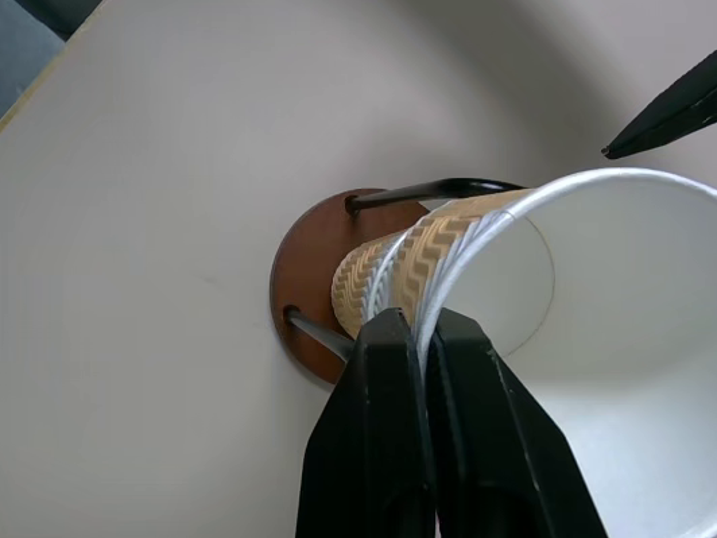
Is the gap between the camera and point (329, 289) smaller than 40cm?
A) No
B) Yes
B) Yes
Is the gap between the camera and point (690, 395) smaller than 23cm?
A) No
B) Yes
B) Yes
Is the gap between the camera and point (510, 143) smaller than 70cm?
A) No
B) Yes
B) Yes
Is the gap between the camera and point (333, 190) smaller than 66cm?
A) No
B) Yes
B) Yes
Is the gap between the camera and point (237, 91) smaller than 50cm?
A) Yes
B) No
A) Yes
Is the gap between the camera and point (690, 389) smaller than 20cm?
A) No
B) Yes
B) Yes
